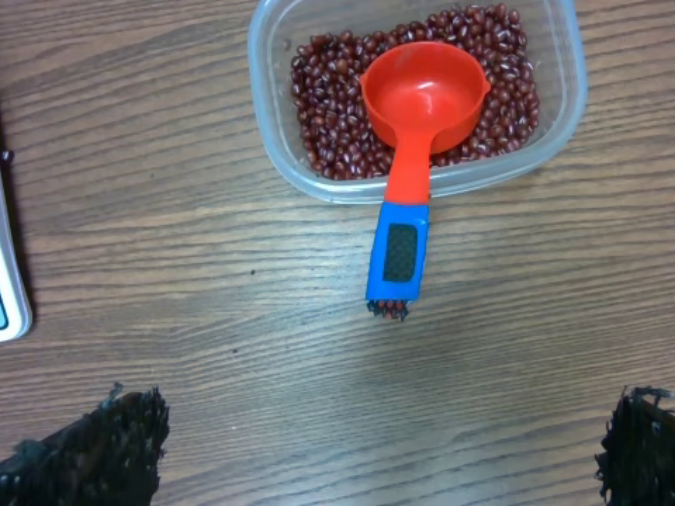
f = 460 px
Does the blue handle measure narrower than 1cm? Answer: No.
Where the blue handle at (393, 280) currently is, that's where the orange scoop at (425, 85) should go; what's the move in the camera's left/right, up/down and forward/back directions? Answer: Left: 1.9cm; down: 10.9cm; back: 7.1cm.
